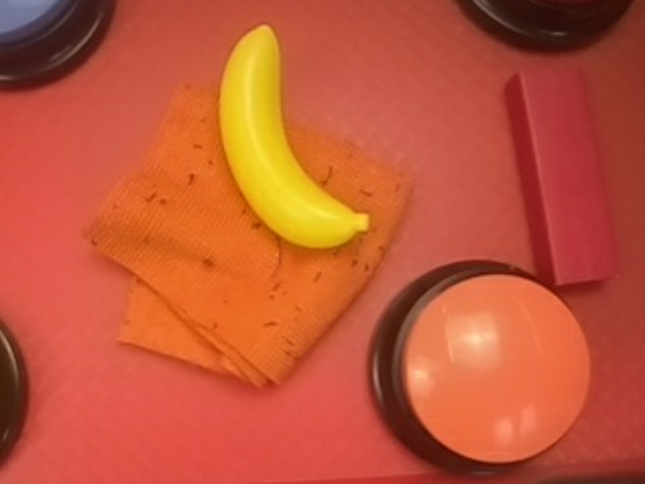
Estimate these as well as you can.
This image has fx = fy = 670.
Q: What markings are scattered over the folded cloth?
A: Small dark specks and squiggles
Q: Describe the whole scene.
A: A glossy yellow toy banana lies on a folded orange cloth on a red surface. To the right are a long red block and a round orange dome in a black ring. Parts of other round, black-rimmed objects show at the edges of the photo, including a blue one at the top left.
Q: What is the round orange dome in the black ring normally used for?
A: It looks like a push button, which is pressed to trigger something such as a sound or a signal.
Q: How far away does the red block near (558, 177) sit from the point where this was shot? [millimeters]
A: That's 285 millimetres.
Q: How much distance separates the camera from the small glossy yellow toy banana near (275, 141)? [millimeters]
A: I'd say 265 millimetres.
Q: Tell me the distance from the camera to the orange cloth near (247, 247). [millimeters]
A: It's 267 millimetres away.
